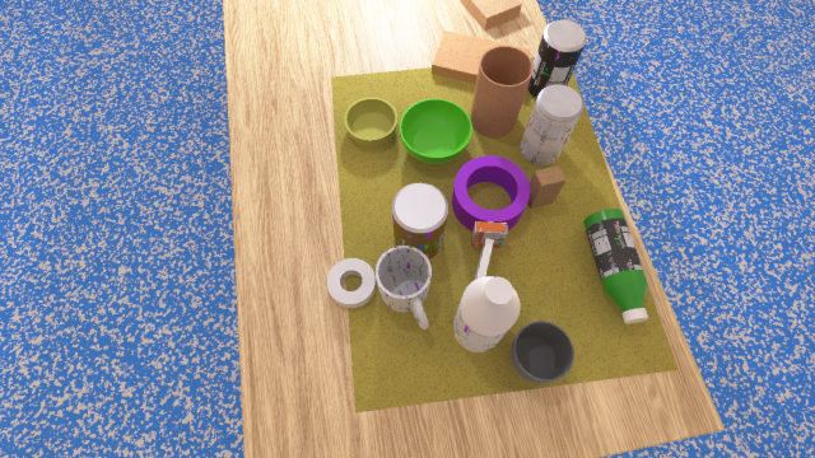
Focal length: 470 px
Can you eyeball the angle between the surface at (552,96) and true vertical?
89 degrees.

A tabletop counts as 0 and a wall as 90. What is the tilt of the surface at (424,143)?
0 degrees.

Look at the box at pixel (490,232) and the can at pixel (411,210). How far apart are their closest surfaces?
4.2cm.

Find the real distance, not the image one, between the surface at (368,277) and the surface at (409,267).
6.2cm.

